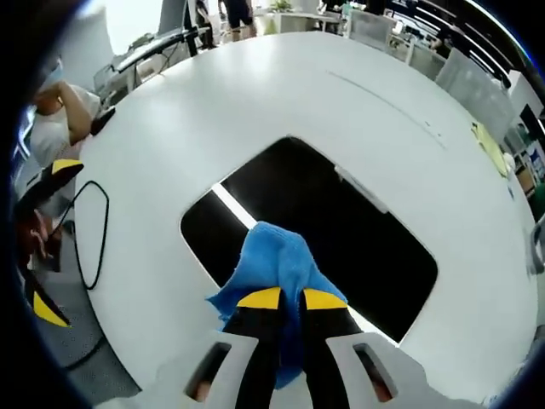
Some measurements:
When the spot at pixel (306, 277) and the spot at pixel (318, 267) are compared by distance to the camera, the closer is the spot at pixel (306, 277).
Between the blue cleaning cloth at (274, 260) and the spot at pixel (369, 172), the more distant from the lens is the spot at pixel (369, 172).
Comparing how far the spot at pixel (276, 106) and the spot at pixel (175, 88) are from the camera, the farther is the spot at pixel (175, 88).
